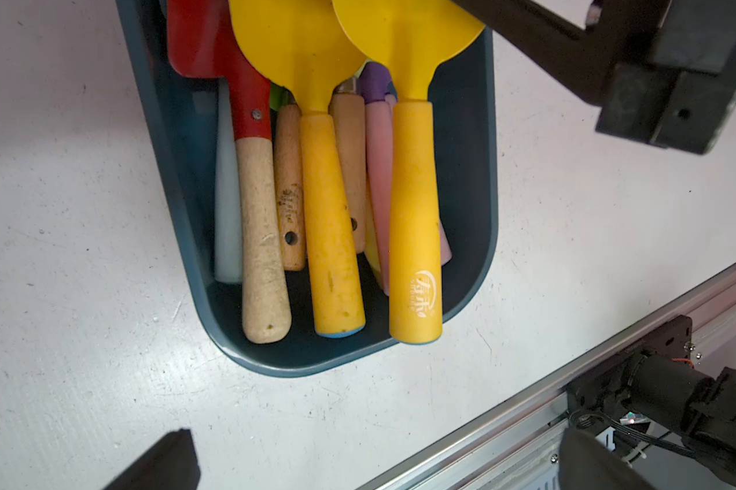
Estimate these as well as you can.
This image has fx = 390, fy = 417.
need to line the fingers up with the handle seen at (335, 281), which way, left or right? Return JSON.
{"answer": "left"}
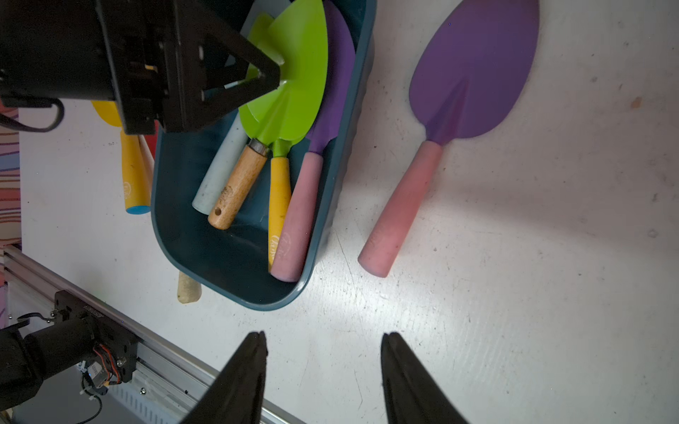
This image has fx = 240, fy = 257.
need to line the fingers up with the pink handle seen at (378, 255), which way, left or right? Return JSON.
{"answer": "right"}
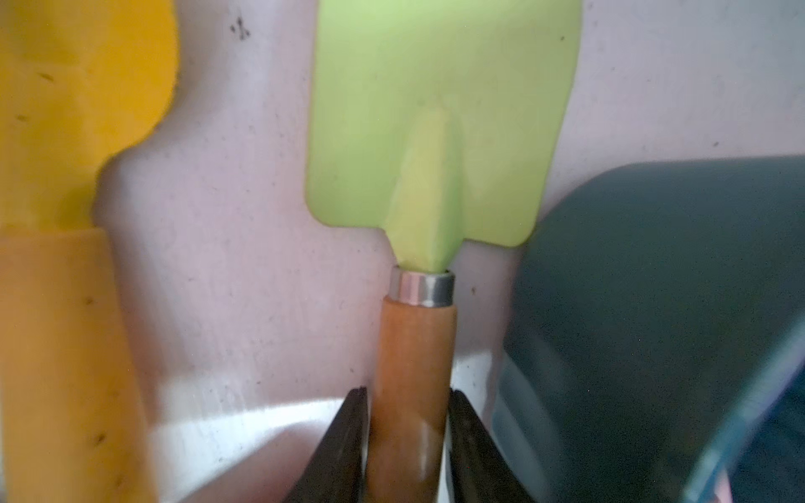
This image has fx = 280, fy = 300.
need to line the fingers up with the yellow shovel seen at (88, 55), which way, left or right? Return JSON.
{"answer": "left"}
